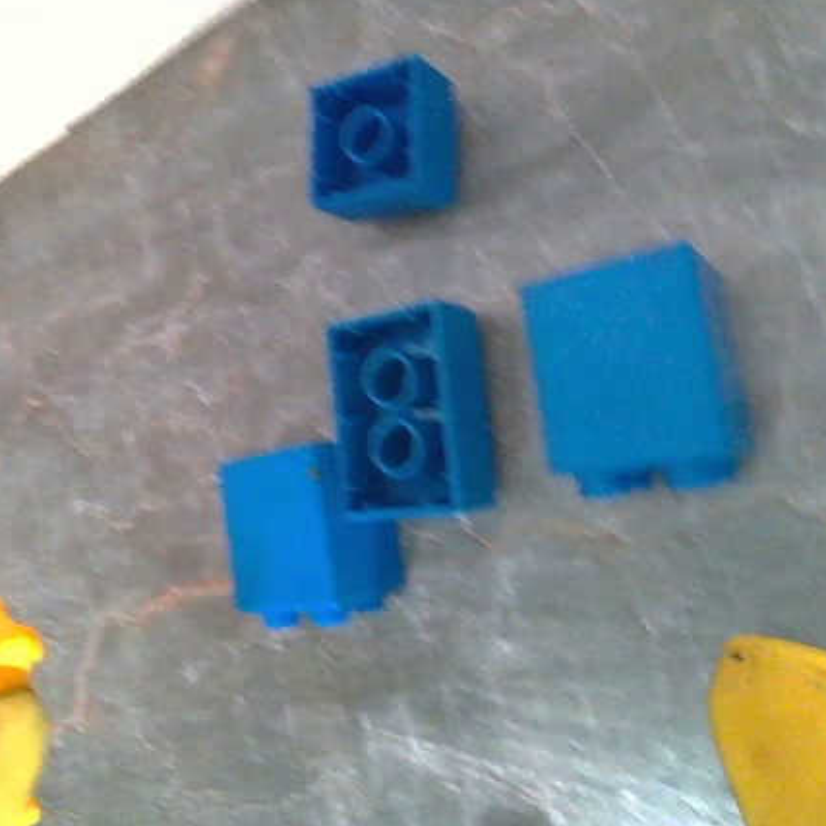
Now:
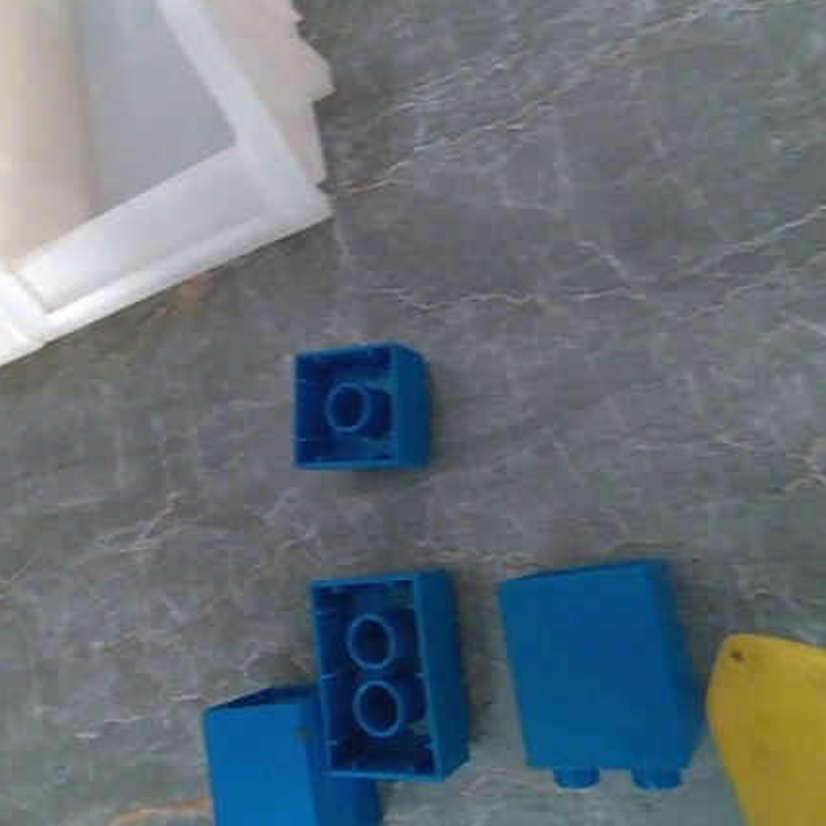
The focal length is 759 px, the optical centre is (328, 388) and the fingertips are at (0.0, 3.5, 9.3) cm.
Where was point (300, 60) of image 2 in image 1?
out of view
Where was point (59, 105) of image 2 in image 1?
out of view
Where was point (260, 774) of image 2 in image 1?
[273, 518]
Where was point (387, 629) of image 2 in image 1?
[407, 366]
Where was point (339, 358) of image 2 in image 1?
[358, 89]
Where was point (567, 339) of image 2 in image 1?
[615, 42]
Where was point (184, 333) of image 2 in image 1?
[208, 111]
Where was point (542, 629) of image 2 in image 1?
[570, 335]
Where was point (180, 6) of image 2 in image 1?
out of view
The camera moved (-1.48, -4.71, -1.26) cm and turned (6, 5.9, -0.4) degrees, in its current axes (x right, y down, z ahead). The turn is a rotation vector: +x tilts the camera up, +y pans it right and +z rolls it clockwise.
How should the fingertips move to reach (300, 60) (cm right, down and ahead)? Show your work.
Match in image 1: out of view, so can't triangulate
Depth ≈ 22.9 cm
Right of the camera = (x − centre x) × depth ÷ focal length = (300 − 328) × 22.9 ÷ 759 = -0.8 cm
Down from the camera = (y − centre y) × depth ÷ focal length = (60 − 388) × 22.9 ÷ 759 = -9.9 cm
From the fingertips = (right, down, depth) − fingertips = (-0.8, -9.9, 22.9) − (0.0, 3.5, 9.3) = (-0.8, -13.4, 13.6) cm
If I closed now, would that point be between the fingertips? no
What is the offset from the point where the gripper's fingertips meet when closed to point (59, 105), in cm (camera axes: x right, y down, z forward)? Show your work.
Match in image 1: out of view, so can't triangulate
Depth ≈ 29.2 cm
Right of the camera ≈ -10.5 cm
Down from the camera ≈ -11.0 cm
From the fingertips = (right, down, depth) − fingertips = (-10.5, -11.0, 29.2) − (0.0, 3.5, 9.3) = (-10.5, -14.5, 19.9) cm
If I closed now, would that point be between the fingertips? no
